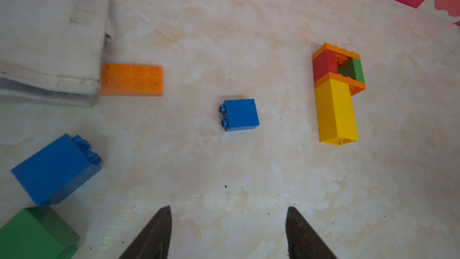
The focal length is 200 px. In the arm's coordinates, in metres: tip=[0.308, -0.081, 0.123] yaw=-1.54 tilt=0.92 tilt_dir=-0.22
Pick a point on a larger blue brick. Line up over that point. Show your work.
Larger blue brick: pixel (64, 164)
Spot straight below the gripper: (193, 204)
Offset right in the image: about -0.106 m
Offset up in the image: about 0.029 m
Image right, in the arm's axes = (cos(yaw), sin(yaw)) = (cos(-1.54), sin(-1.54)) = (0.031, -1.000)
Image up, in the arm's axes = (-sin(yaw), cos(yaw)) = (1.000, 0.031)
Move = offset right * image right + offset up * image up = -0.106 * (0.031, -1.000) + 0.029 * (1.000, 0.031) = (0.026, 0.107) m
Goal = tip + move = (0.308, -0.081) + (0.026, 0.107) = (0.334, 0.026) m
Distance to move = sqrt(0.026^2 + 0.107^2) = 0.110 m
Lined up before the move (within 0.02 m)? 0.110 >= 0.02, so no
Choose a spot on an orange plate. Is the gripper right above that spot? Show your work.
Orange plate: pixel (124, 79)
Spot straight below the gripper: (193, 204)
Offset right in the image: about -0.082 m
Offset up in the image: about 0.114 m
Image right, in the arm's axes = (cos(yaw), sin(yaw)) = (cos(-1.54), sin(-1.54)) = (0.031, -1.000)
Image up, in the arm's axes = (-sin(yaw), cos(yaw)) = (1.000, 0.031)
Move = offset right * image right + offset up * image up = -0.082 * (0.031, -1.000) + 0.114 * (1.000, 0.031) = (0.111, 0.086) m
Goal = tip + move = (0.308, -0.081) + (0.111, 0.086) = (0.419, 0.005) m
Distance to move = sqrt(0.111^2 + 0.086^2) = 0.140 m
Lined up (within 0.02 m)? 0.140 >= 0.02, so no
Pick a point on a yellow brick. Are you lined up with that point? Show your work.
Yellow brick: pixel (334, 103)
Spot straight below the gripper: (193, 204)
Offset right in the image: about 0.171 m
Offset up in the image: about 0.110 m
Image right, in the arm's axes = (cos(yaw), sin(yaw)) = (cos(-1.54), sin(-1.54)) = (0.031, -1.000)
Image up, in the arm's axes = (-sin(yaw), cos(yaw)) = (1.000, 0.031)
Move = offset right * image right + offset up * image up = 0.171 * (0.031, -1.000) + 0.110 * (1.000, 0.031) = (0.115, -0.168) m
Goal = tip + move = (0.308, -0.081) + (0.115, -0.168) = (0.423, -0.249) m
Distance to move = sqrt(0.115^2 + (-0.168)^2) = 0.204 m
Lined up (within 0.02 m)? 0.204 >= 0.02, so no
